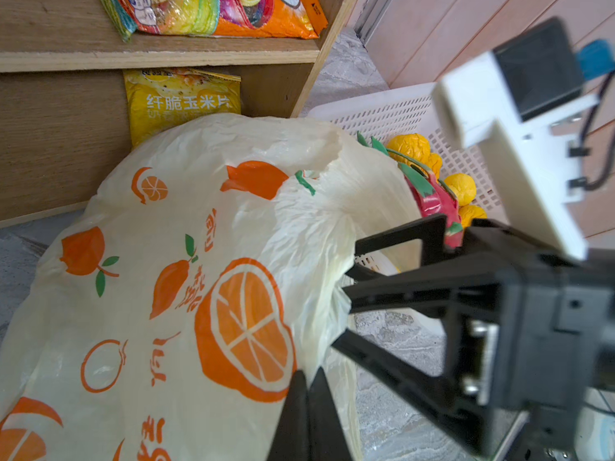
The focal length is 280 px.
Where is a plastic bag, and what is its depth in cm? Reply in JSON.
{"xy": [222, 2], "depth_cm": 18.1}
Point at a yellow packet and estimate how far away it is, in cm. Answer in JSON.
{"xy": [176, 95], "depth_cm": 31.9}
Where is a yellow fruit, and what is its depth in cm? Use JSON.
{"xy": [460, 183], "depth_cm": 45.7}
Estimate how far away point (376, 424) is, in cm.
31.7
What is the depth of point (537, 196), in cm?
11.6
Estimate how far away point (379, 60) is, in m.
0.663
